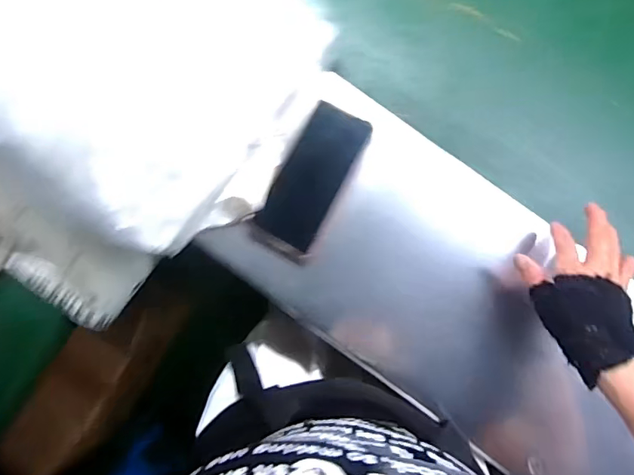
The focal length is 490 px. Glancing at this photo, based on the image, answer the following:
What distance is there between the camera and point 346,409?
0.425 metres

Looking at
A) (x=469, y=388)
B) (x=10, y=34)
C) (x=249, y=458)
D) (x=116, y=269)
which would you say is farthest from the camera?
(x=116, y=269)

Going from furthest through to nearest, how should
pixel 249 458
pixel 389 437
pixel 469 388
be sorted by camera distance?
1. pixel 469 388
2. pixel 389 437
3. pixel 249 458

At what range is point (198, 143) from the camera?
516 millimetres

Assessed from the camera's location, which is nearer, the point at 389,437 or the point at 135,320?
the point at 389,437

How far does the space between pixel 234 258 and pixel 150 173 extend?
0.122 m

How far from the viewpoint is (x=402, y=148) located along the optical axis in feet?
1.743

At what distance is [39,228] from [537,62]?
2.081ft

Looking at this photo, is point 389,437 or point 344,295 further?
point 344,295

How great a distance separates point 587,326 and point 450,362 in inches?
6.21

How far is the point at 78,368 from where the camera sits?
37.12 inches

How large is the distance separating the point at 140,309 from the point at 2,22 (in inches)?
24.75

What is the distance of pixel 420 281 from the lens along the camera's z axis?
20.97 inches

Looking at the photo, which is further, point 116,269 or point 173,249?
point 116,269

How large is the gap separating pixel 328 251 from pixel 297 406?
0.171m

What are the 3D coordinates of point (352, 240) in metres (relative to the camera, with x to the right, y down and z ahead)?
(0.038, 0.003, 0.526)

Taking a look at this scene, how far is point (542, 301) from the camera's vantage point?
44.6 cm

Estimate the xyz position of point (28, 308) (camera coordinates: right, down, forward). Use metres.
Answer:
(-0.372, 0.092, 0.633)

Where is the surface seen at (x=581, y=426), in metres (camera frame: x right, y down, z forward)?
(0.316, 0.226, 0.588)

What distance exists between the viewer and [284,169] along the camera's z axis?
524 mm

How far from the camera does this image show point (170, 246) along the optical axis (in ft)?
1.715

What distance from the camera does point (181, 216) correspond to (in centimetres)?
51.6

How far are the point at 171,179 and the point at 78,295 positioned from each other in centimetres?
22.0
